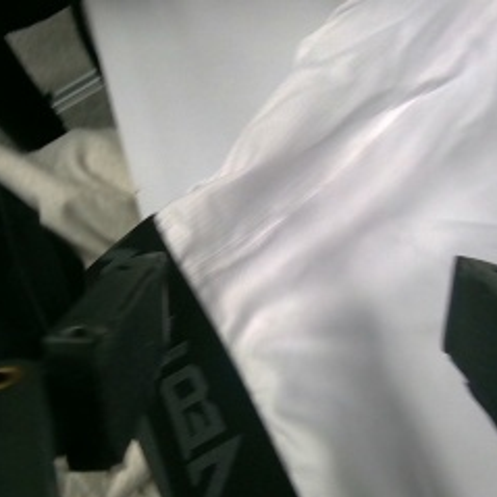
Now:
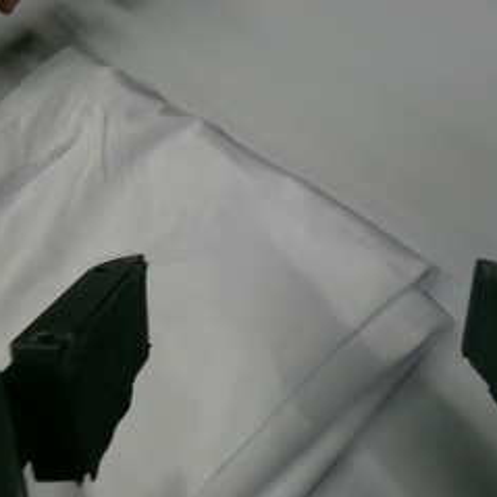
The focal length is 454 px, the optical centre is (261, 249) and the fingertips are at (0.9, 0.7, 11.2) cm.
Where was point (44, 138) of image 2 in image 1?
[421, 62]
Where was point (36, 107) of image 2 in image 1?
[425, 22]
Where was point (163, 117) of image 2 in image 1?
out of view
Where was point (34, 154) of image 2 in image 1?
[407, 78]
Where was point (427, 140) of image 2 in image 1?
out of view
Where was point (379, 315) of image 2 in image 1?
out of view
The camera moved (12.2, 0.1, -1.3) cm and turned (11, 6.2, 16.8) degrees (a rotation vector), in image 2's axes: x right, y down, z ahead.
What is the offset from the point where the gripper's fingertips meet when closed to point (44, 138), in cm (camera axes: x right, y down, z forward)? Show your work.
In image 1: (421, 62)
Lens distortion: small
Without the rotation = (421, 62) rotated by (-11, -6.2, -16.8) degrees = (317, 132)
Disparity in x = 317 − 44 = 273 px
Pixels from centre = 317 − 261 = 56 px
Depth = (focal length × move right − pixels from centre × move ahead) / disparity = (454 × 12.2 − 56 × (-1.3)) / 273 = (5538.8 − (-72.8)) / 273 = 5611.6 / 273 = 20.6 cm
Right of the camera = (x − centre x) × depth / focal length = (44 − 261) × 20.6 / 454 = -9.8 cm
Down from the camera = (y − centre y) × depth / focal length = (138 − 249) × 20.6 / 454 = -5.0 cm
Offset = (right, down, depth) − fingertips = (-9.8, -5.0, 20.6) − (0.9, 0.7, 11.2) = (-10.7, -5.7, 9.4) cm
Would closing now pinch that exact spot? no
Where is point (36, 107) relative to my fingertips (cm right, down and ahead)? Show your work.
In image 1: (425, 22)
Lens distortion: small
Without the rotation = (425, 22) rotated by (-11, -6.2, -16.8) degrees = (309, 99)
Disparity in x = 309 − 36 = 273 px
Pixels from centre = 309 − 261 = 48 px
Depth = (focal length × move right − pixels from centre × move ahead) / disparity = (454 × 12.2 − 48 × (-1.3)) / 273 = (5538.8 − (-62.4)) / 273 = 5601.2 / 273 = 20.5 cm
Right of the camera ≈ -10.3 cm
Down from the camera ≈ -6.5 cm
Offset = (right, down, depth) − fingertips = (-10.3, -6.5, 20.5) − (0.9, 0.7, 11.2) = (-11.2, -7.2, 9.3) cm
Would closing now pinch that exact spot? no
